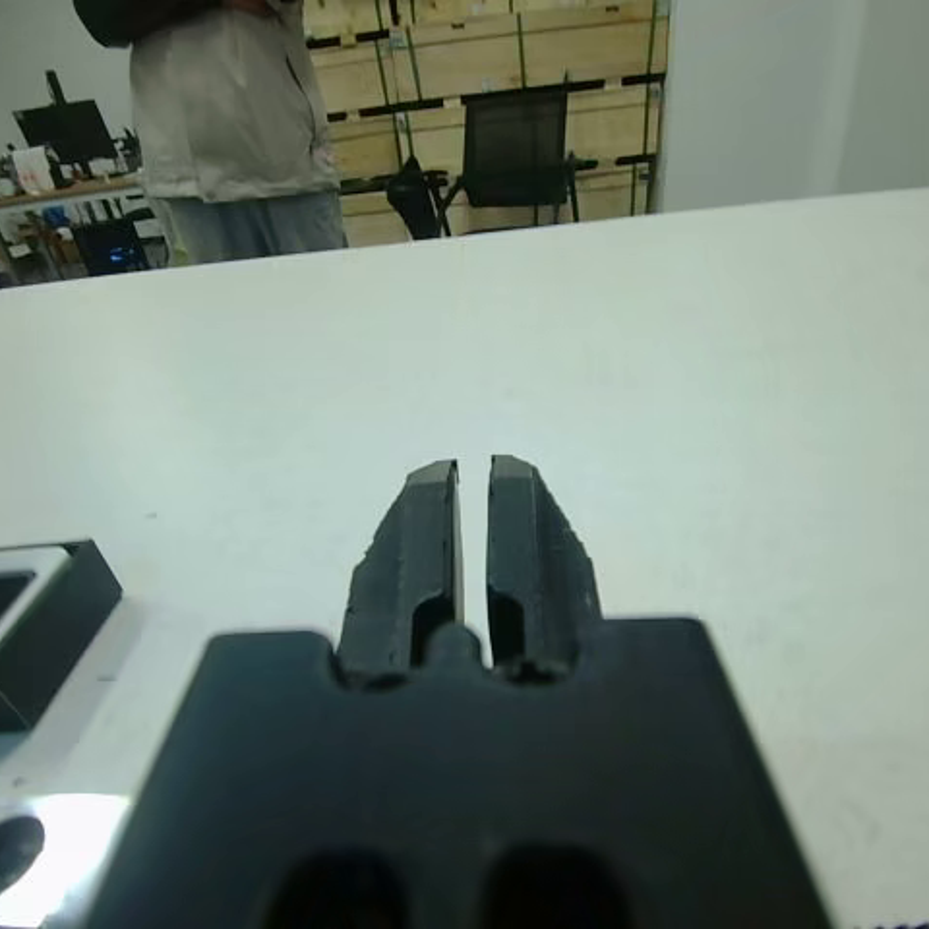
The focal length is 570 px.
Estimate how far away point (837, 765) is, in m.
0.11
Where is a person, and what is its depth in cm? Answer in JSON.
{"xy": [221, 117], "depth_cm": 114.1}
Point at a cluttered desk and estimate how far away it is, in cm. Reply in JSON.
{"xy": [28, 204], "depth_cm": 259.0}
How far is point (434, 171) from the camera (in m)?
2.26
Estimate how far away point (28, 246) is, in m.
3.71
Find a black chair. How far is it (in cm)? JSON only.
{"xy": [517, 155], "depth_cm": 222.6}
